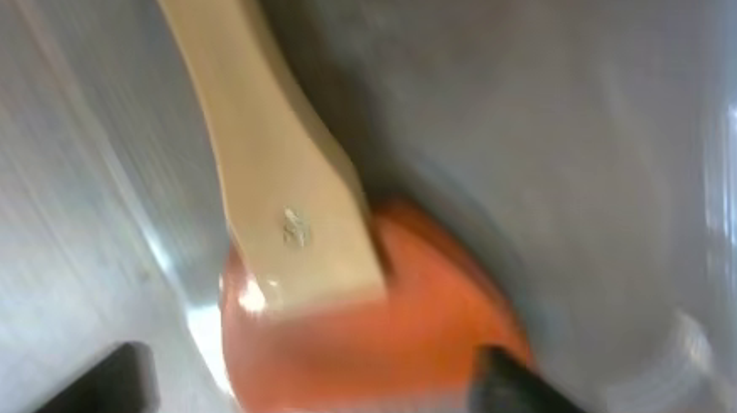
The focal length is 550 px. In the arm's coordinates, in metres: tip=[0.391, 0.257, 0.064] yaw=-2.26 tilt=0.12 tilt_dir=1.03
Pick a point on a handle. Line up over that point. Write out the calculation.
Handle: at (289, 181)
Where the gripper would land: (328, 228)
Offset right in the picture ≈ -0.010 m
Offset up in the picture ≈ 0.012 m
Picture right, in the arm's axes = (cos(yaw), sin(yaw)) = (cos(-2.26), sin(-2.26)) = (-0.636, -0.772)
Picture up, in the arm's axes = (-sin(yaw), cos(yaw)) = (0.772, -0.636)
Move = offset right × picture right + offset up × picture up = -0.010 × (-0.636, -0.772) + 0.012 × (0.772, -0.636) = (0.016, 0.000) m
Target = tip + move = (0.391, 0.257) + (0.016, 0.000) = (0.407, 0.257) m
Distance to move = √(0.016² + 0.000²) = 0.016 m
Lined up before moving (within 0.02 m)? 0.016 < 0.02, so yes
